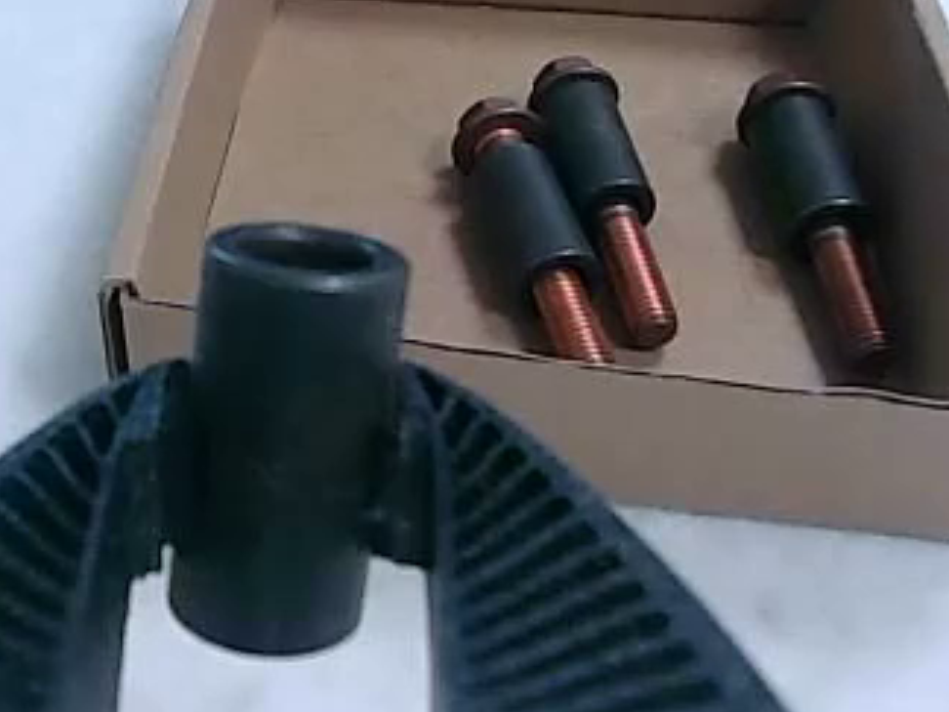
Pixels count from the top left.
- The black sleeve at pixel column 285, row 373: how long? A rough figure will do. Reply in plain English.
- It's about 4 cm long.
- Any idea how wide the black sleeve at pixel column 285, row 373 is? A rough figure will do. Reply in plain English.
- Approximately 2 cm.
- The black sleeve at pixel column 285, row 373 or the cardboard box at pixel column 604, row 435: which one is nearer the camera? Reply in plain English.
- Pretty sure it's the black sleeve.
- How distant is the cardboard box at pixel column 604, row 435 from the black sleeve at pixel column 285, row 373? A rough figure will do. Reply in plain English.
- It comes to 12 cm.
